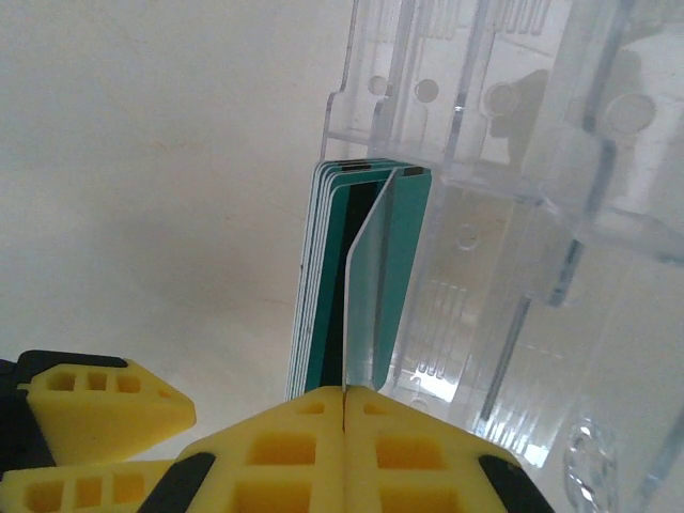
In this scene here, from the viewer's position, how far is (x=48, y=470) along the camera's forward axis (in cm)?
13.3

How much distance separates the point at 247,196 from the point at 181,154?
0.139ft

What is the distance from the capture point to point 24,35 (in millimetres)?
228

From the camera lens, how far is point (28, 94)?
0.791 feet

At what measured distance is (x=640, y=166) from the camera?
13.2 centimetres

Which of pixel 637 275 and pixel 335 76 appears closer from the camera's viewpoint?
pixel 637 275

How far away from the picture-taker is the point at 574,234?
0.145 metres

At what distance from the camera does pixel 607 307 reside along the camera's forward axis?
0.147 m

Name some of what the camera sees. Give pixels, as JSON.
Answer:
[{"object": "clear plastic case", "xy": [513, 214]}]

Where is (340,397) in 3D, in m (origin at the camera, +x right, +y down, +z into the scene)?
(0.000, 0.028, 0.084)

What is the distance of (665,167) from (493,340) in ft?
0.272

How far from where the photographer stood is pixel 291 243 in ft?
0.643

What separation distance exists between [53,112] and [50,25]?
4.5 centimetres

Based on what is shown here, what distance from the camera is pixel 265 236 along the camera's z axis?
0.658 feet

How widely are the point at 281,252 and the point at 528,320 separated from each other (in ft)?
0.362

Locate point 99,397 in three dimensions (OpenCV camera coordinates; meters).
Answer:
(-0.095, 0.056, 0.165)

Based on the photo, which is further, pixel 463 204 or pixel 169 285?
pixel 169 285

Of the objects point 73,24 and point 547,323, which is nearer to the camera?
point 547,323
